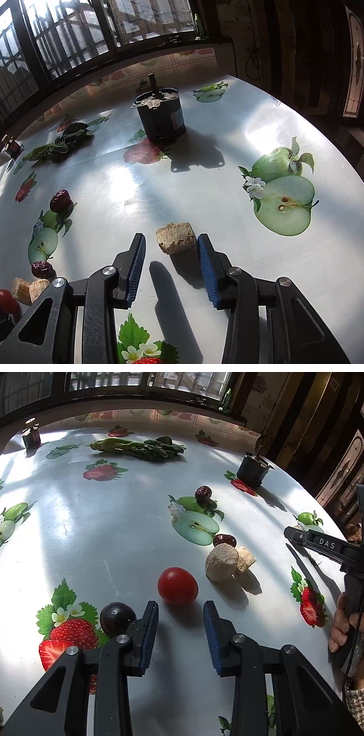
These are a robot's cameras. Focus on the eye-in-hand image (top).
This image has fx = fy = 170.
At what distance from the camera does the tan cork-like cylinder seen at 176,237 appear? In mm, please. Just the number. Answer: 107
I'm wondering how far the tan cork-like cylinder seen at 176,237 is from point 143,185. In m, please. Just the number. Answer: 0.087
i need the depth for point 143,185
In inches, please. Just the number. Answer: 7.0
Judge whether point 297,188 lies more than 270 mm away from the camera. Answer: no
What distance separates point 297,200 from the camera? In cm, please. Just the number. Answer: 12.3
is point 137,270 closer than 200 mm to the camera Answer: yes
